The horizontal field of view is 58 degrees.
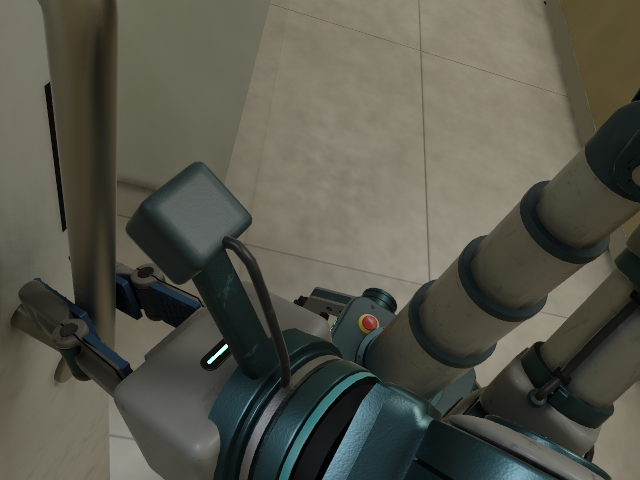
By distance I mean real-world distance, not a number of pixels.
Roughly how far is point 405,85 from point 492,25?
2.593ft

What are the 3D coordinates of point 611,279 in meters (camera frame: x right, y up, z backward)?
(0.200, -0.027, -0.397)

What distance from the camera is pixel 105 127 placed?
0.172 metres

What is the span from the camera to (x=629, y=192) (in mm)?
614

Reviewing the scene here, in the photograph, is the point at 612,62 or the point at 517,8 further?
the point at 517,8

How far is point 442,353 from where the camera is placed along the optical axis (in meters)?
0.950

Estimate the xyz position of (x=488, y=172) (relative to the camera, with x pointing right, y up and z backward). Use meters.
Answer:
(0.648, 0.260, -2.222)

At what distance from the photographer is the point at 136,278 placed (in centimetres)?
27.0

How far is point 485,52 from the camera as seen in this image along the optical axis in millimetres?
2675

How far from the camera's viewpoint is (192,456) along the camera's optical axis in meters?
0.183

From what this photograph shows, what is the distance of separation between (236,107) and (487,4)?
2008 millimetres

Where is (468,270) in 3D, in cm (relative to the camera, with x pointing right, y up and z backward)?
(21.8, -4.5, -85.0)

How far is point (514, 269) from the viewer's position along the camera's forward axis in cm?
77.6

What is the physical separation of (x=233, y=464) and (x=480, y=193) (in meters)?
2.070

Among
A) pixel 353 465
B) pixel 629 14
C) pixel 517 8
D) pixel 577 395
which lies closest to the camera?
pixel 353 465

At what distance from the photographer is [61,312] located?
25.8 cm

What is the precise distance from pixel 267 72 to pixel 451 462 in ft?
7.005

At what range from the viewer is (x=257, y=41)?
50.46 inches

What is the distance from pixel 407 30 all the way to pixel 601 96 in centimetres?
87.3

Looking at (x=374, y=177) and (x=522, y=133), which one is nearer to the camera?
(x=374, y=177)

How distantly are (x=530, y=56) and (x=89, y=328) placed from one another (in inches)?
113.96

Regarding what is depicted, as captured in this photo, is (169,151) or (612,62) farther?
(612,62)

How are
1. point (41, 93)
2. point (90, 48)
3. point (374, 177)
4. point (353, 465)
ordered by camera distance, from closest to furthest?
point (90, 48), point (353, 465), point (41, 93), point (374, 177)
